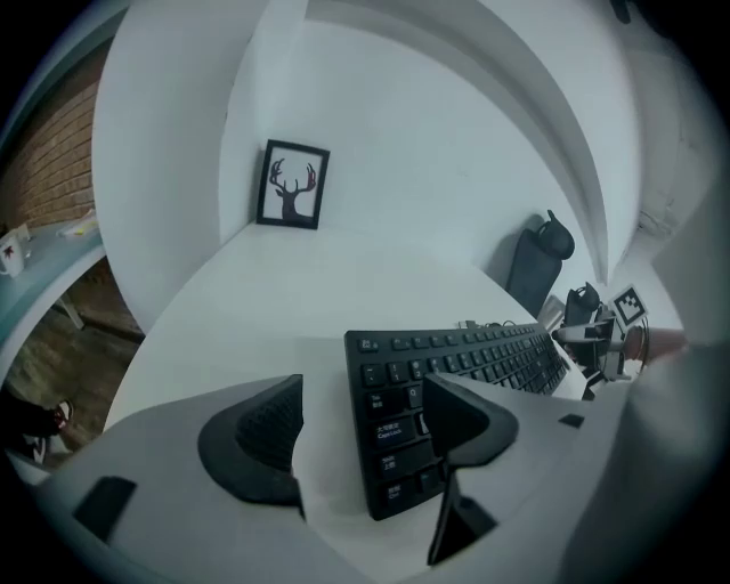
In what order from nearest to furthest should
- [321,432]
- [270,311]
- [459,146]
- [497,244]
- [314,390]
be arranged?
[321,432]
[314,390]
[270,311]
[459,146]
[497,244]

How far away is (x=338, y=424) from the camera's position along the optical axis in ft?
0.34

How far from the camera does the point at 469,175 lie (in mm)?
441

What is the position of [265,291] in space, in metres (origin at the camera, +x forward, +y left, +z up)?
(0.197, 0.124, -0.001)

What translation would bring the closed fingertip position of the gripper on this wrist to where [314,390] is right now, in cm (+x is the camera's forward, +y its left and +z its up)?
(1.2, 4.8, -2.6)

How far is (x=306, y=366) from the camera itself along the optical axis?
138 millimetres

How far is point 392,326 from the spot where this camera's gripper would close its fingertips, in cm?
11.2

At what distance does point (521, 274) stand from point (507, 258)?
11.6 centimetres

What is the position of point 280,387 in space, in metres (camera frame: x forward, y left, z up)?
(0.065, 0.037, -0.043)

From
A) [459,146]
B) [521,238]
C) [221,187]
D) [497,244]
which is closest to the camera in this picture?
[221,187]

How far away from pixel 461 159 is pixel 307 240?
1.679 ft

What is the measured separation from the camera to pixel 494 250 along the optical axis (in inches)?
25.51

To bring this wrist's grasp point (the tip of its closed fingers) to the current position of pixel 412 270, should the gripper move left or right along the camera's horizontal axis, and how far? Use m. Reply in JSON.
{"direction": "right", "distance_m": 0.102}

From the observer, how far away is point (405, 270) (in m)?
0.38

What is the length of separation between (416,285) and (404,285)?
0.03m

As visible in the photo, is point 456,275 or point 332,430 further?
point 456,275

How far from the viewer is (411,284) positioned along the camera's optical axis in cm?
33.1

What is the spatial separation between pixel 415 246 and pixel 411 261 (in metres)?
0.15

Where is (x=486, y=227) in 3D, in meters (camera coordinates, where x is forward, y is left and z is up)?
(0.571, -0.475, 0.246)

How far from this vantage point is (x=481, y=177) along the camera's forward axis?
44.9 cm

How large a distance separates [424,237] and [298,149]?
452 millimetres

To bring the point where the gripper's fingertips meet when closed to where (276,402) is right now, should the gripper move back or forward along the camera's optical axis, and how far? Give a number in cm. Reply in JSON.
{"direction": "back", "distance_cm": 5.2}

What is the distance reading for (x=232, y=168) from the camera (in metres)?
0.22

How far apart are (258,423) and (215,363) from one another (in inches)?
4.18

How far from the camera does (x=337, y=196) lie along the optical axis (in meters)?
0.42

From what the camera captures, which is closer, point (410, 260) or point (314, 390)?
point (314, 390)

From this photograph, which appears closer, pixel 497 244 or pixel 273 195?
pixel 273 195
